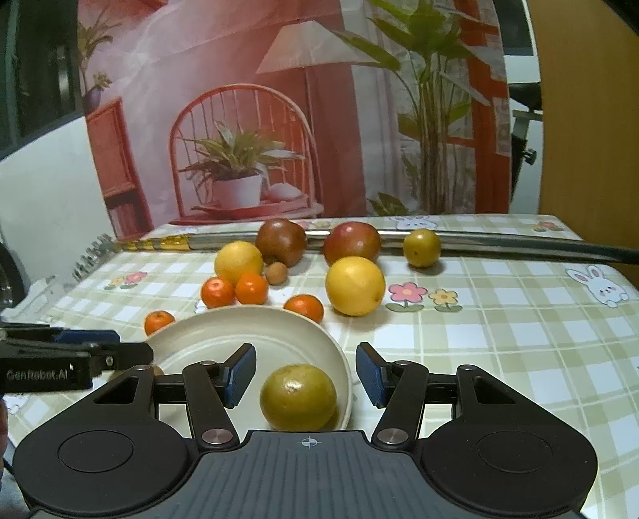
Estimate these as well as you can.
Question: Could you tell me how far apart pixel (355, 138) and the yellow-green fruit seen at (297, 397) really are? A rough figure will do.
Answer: ~65 centimetres

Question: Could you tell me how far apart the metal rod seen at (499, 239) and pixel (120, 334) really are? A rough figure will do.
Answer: ~51 centimetres

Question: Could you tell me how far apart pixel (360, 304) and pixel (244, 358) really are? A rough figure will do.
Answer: ~17 centimetres

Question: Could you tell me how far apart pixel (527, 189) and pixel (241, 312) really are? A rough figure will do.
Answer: ~107 centimetres

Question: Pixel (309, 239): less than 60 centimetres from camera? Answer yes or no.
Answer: Yes

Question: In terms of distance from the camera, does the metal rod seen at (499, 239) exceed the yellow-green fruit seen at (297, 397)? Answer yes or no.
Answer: Yes

